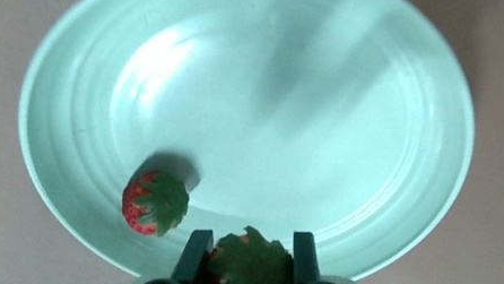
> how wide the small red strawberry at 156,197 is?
31mm
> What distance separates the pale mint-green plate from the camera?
197mm
